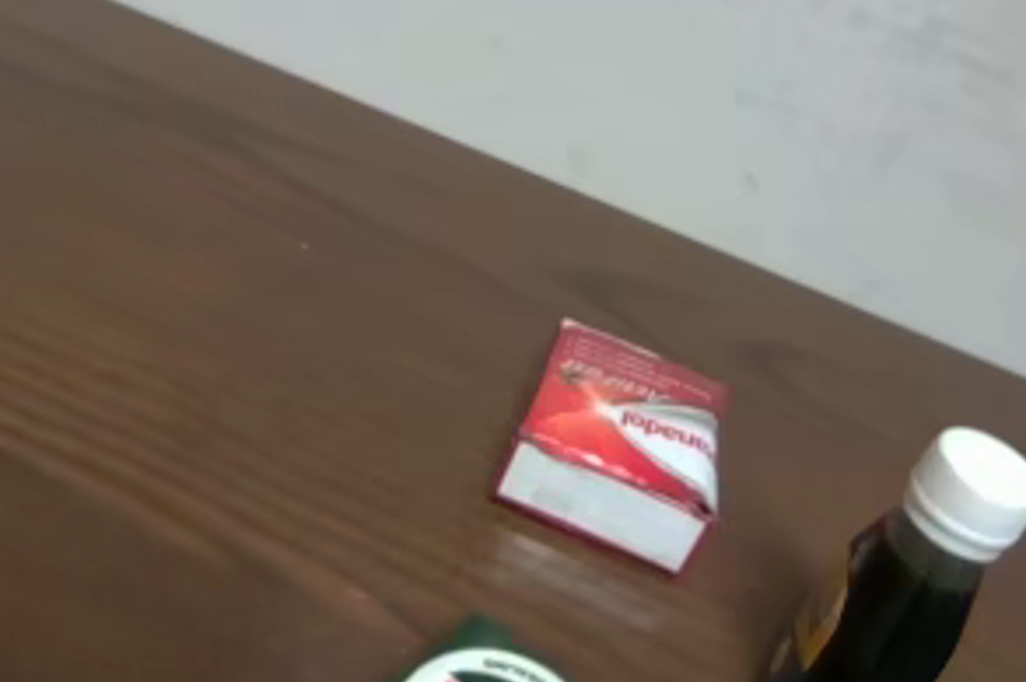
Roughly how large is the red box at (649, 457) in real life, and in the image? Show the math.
Real size ≈ 6.5 cm
Edge pixels: (531, 410), (716, 484)
Size in pixels = sqrt((716 - 531)^2 + (484 - 410)^2) = 199 px
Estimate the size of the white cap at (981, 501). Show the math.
Real size ≈ 2.9 cm
Edge pixels: (922, 457), (1020, 530)
Size in pixels = sqrt((1020 - 922)^2 + (530 - 457)^2) = 122 px
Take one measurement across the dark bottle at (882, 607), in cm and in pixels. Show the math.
Real size ≈ 3.3 cm
Edge pixels: (845, 579), (949, 657)
Size in pixels = sqrt((949 - 845)^2 + (657 - 579)^2) = 130 px
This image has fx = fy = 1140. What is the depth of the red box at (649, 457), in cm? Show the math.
Depth = focal length * real size / size in pixels = 1140 * 6.5 / 199 = 37.2 cm
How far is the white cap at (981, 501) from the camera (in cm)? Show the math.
Depth = focal length * real size / size in pixels = 1140 * 2.9 / 122 = 27.1 cm
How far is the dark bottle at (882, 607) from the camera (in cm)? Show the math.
Depth = focal length * real size / size in pixels = 1140 * 3.3 / 130 = 28.9 cm
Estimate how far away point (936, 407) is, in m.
0.548
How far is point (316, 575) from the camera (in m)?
0.331
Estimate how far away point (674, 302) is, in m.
0.548
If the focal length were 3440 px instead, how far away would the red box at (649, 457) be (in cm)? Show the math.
Depth = focal length * real size / size in pixels = 3440 * 6.5 / 199 = 112.4 cm
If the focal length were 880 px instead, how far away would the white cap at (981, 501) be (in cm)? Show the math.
Depth = focal length * real size / size in pixels = 880 * 2.9 / 122 = 20.9 cm
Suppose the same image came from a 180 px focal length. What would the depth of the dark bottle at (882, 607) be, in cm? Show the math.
Depth = focal length * real size / size in pixels = 180 * 3.3 / 130 = 4.6 cm
